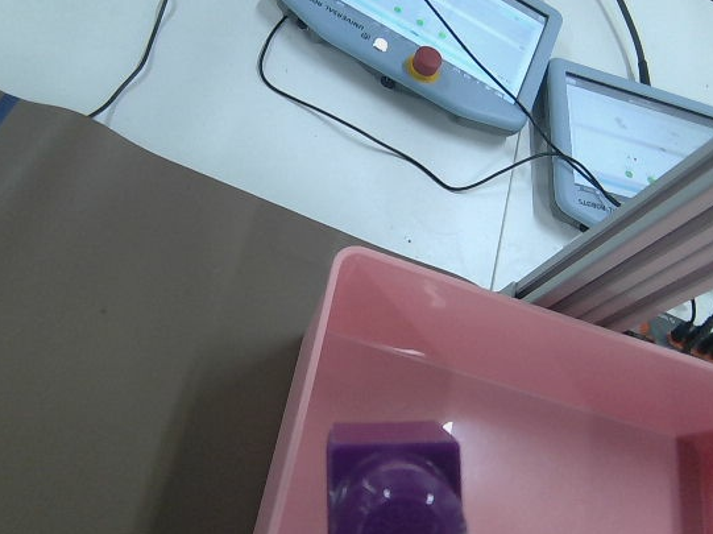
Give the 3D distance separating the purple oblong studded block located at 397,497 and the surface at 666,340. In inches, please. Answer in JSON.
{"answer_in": 20.3}
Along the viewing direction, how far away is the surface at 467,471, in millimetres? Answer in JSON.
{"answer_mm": 393}
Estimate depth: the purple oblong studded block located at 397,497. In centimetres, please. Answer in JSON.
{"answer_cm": 15.5}
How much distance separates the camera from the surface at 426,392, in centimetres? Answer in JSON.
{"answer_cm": 40.6}
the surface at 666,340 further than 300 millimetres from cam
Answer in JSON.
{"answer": true}
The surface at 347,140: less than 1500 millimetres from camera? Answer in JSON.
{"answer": true}
